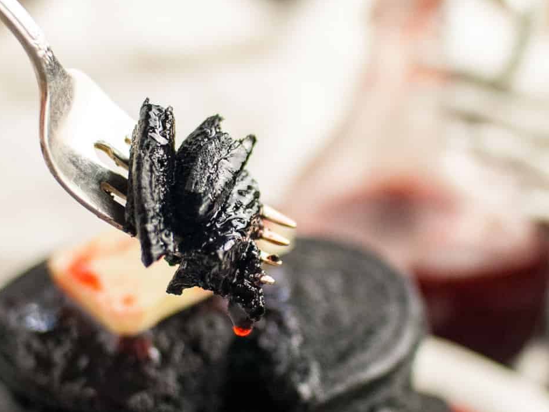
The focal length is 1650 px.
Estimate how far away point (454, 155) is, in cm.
48.9
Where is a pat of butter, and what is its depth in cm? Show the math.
Location: (120, 283)
Endpoints: (50, 257), (190, 307)
Span in pixels = sqrt((190 - 50)**2 + (307 - 257)**2) = 149 px
Physical span ~ 3.3 cm
Depth = focal length * physical span / span in pixels = 1650 * 3.3 / 149 = 36.5 cm
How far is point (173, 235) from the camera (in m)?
0.314
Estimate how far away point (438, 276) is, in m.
0.475
